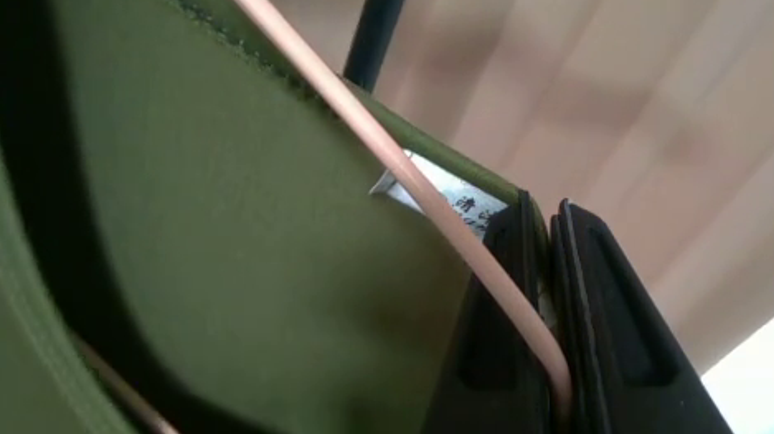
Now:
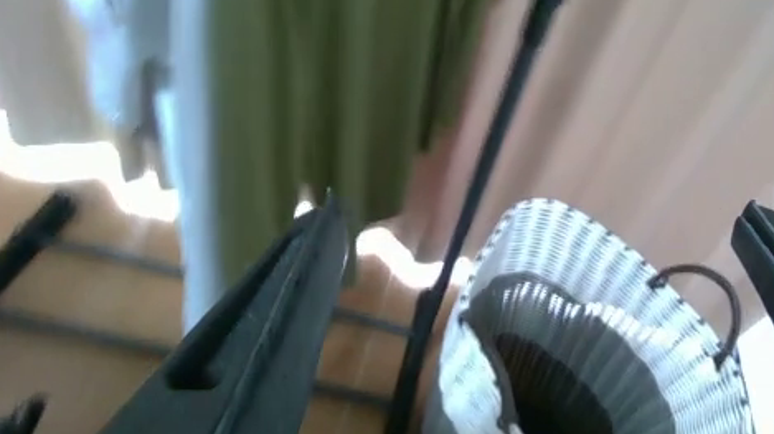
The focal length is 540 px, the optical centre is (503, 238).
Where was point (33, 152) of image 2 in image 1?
out of view
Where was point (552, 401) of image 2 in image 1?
out of view
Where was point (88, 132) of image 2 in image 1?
out of view
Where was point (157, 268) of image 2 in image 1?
out of view
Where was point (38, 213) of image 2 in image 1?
out of view
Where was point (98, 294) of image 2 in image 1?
out of view
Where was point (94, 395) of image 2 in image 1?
out of view
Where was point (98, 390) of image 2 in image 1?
out of view
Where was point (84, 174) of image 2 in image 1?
out of view
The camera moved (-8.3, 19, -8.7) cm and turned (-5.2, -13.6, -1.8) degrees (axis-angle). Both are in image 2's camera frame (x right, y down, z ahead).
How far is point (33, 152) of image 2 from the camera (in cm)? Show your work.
In image 1: out of view, so can't triangulate
Estimated depth: about 102.0 cm
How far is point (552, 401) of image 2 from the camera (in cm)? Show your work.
In image 1: out of view, so can't triangulate
Estimated depth: about 98.5 cm
